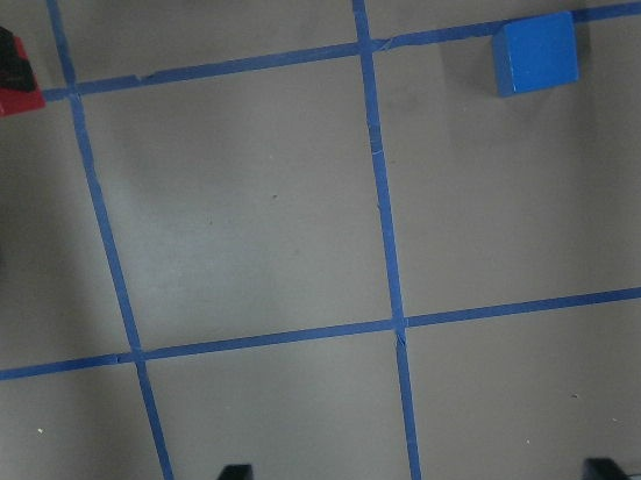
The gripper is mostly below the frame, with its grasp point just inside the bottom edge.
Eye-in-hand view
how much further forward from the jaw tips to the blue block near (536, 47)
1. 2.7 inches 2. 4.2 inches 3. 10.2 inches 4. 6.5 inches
3
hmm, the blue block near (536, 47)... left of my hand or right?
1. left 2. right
2
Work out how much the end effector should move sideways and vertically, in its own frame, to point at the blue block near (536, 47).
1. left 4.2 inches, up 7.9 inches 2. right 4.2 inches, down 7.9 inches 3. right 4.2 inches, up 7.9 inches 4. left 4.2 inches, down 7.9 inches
3
